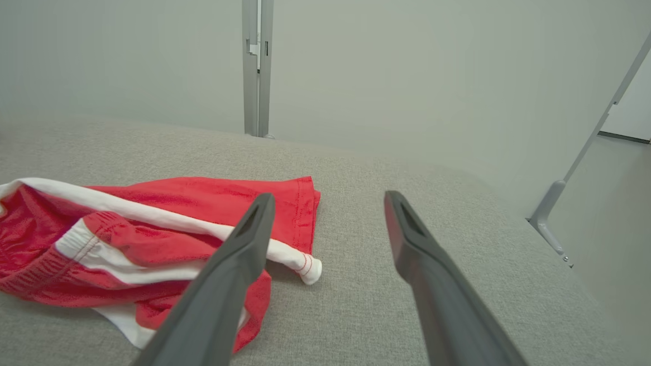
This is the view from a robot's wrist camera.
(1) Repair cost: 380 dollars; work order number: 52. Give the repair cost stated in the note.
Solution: 380 dollars
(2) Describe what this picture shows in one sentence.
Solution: A rumpled red garment with white trim lies on a grey fabric-like surface in front of a pale wall, with two dark gripper fingers in the foreground.
(3) Can you tell me whether pixel column 453, row 152 or pixel column 125, row 303 is closer to the camera?
Solution: Pixel column 125, row 303
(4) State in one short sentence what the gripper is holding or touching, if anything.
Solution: The gripper is open with nothing between its fingers.
(5) closer one? the slanted frame leg at column 547, row 203 / pixel column 35, row 253
Solution: Pixel column 35, row 253
(6) distance from camera to the point at column 147, row 212? A rough figure will do.
Solution: Around 20 cm
